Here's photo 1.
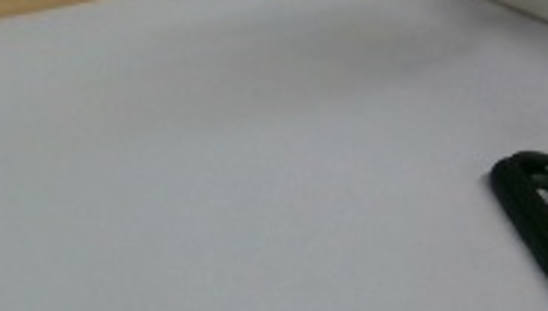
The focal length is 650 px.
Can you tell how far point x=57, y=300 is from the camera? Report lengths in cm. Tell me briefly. 21.3cm or so.
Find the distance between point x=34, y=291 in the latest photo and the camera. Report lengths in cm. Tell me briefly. 21.5cm, roughly.
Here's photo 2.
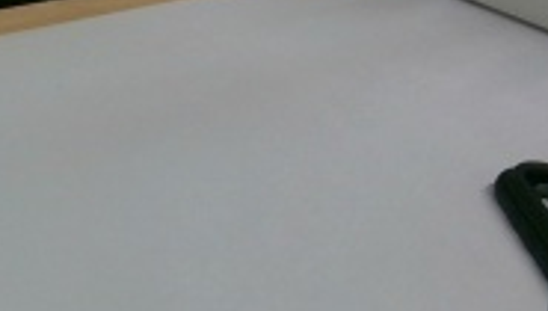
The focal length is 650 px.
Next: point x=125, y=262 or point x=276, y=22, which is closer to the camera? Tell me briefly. The closer one is point x=125, y=262.
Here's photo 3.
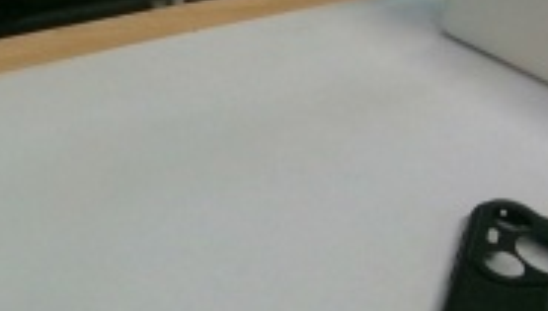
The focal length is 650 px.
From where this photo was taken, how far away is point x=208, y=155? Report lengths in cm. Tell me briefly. 36.4cm.
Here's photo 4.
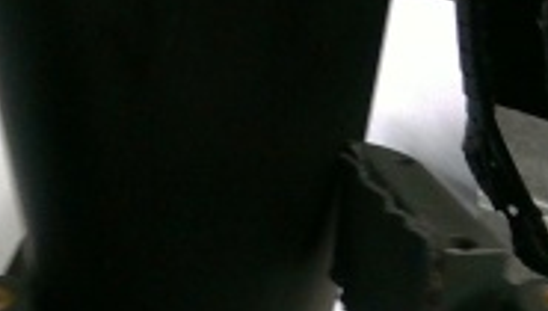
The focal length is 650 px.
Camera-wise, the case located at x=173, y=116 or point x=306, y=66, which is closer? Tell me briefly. It looks like the case located at x=173, y=116 is nearer.
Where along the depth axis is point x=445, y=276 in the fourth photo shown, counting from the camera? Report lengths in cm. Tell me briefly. 7.8cm from the camera.
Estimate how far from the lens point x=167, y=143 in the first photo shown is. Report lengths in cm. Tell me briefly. Depth: 30.2cm.
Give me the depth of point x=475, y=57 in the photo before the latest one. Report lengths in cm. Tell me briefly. Roughly 51.0cm from the viewpoint.
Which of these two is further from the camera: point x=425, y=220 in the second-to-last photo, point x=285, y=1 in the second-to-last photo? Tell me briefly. Looks like point x=285, y=1 in the second-to-last photo.
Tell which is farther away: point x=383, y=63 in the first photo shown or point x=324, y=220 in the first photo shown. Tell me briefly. I'd go with point x=383, y=63 in the first photo shown.
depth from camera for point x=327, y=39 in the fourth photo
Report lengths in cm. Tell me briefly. 9.1cm.
